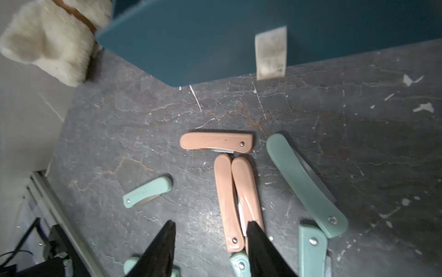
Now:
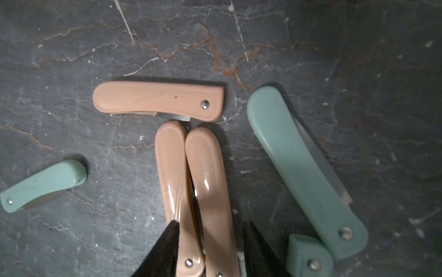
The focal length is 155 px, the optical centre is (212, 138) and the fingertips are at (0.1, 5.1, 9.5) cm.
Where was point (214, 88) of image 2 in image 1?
[247, 135]
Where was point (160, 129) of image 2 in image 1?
[217, 158]
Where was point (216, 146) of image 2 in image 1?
[249, 167]
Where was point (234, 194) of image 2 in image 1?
[261, 197]
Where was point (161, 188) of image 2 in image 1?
[217, 193]
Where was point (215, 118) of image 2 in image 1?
[248, 151]
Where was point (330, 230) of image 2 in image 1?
[322, 219]
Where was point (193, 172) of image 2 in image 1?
[236, 182]
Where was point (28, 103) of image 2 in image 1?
[141, 144]
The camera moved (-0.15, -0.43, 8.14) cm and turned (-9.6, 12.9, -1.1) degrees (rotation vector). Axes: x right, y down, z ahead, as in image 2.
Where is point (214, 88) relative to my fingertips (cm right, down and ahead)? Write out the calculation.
Match in image 1: (247, 135)
Lens distortion: small, but non-square pixels can throw off triangulation
Depth ≈ 10.0 cm
Right of the camera ≈ 0.1 cm
Down from the camera ≈ -3.0 cm
From the fingertips = (right, down, depth) - fingertips = (0.1, -3.0, 10.0) - (0.1, 5.1, 9.5) = (0.0, -8.1, 0.5) cm
Would the fingertips close on that exact spot? no
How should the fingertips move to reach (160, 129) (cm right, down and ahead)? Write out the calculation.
Match in image 1: (217, 158)
Lens distortion: small
Without the rotation = (217, 158) rotated by (9.6, -12.9, 1.1) degrees = (182, 132)
Disparity in x = 182 - 160 = 22 px
Pixels from centre = 182 - 212 = -30 px
Depth = (focal length * move right - pixels from centre * move ahead) / disparity = (155 * (-0.15) - (-30) * 8.14) / 22 = (-23.25 - (-244.2)) / 22 = 220.95 / 22 = 10.0 cm
Right of the camera = (x - centre x) * depth / focal length = (160 - 212) * 10.0 / 155 = -3.4 cm
Down from the camera = (y - centre y) * depth / focal length = (129 - 138) * 10.0 / 155 = -0.6 cm
From the fingertips = (right, down, depth) - fingertips = (-3.4, -0.6, 10.0) - (0.1, 5.1, 9.5) = (-3.5, -5.7, 0.5) cm
Would the fingertips close on that exact spot? no
